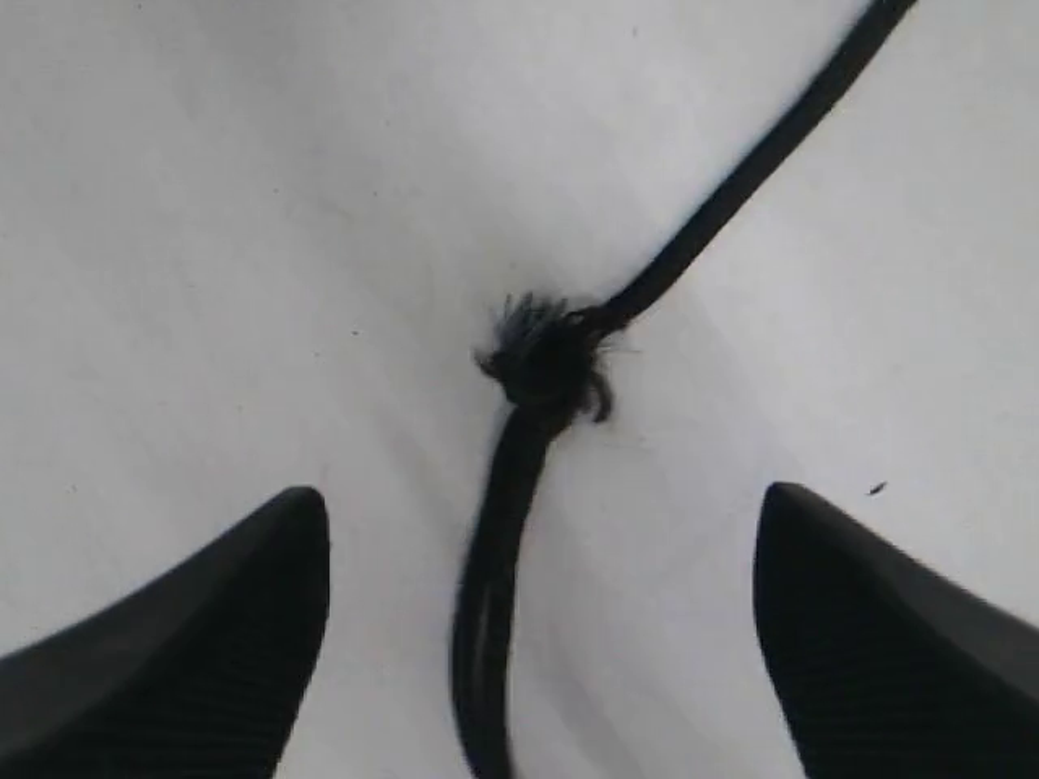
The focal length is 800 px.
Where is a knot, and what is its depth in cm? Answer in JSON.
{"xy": [546, 357], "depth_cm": 19.7}
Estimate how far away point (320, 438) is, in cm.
20.4
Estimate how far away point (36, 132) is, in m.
0.19
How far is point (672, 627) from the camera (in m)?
0.21
